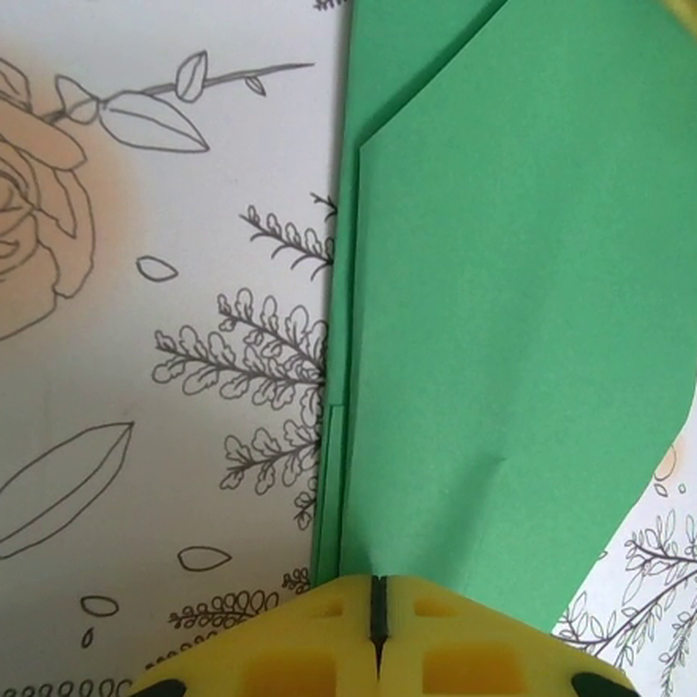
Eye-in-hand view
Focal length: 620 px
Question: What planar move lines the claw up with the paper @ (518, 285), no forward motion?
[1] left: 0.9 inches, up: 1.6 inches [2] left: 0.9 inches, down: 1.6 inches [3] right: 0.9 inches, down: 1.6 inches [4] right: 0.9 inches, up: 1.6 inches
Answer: 4

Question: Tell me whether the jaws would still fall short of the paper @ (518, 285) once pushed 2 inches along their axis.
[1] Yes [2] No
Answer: 2

